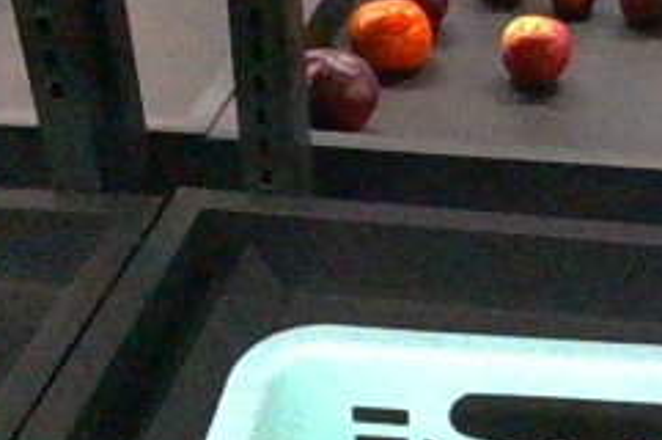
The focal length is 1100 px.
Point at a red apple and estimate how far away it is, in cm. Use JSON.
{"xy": [537, 42], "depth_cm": 117.2}
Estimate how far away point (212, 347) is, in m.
0.744
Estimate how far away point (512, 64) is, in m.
1.188
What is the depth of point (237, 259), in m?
0.806
